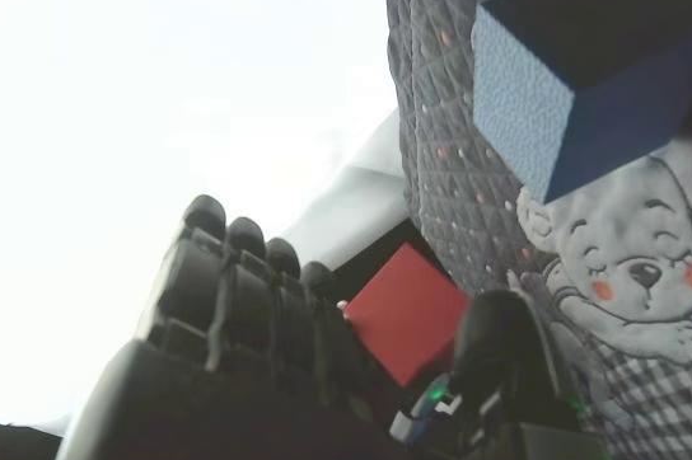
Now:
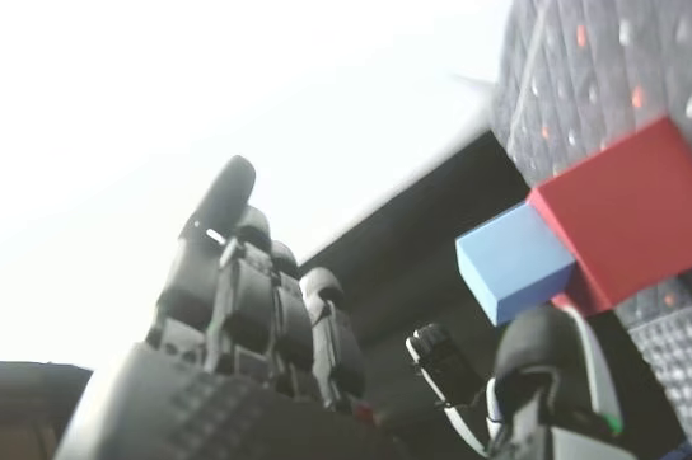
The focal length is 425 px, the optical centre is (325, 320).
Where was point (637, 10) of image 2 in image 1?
[463, 135]
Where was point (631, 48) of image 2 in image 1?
[466, 161]
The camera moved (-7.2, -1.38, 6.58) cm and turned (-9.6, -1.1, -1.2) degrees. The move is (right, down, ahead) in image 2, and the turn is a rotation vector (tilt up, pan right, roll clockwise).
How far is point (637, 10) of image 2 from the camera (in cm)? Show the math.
In image 1: (463, 135)
Lens distortion: too large to triangulate
Estimated depth ≈ 25.8 cm
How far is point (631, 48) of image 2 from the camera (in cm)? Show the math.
In image 1: (466, 161)
Lens distortion: too large to triangulate
Estimated depth ≈ 27.6 cm
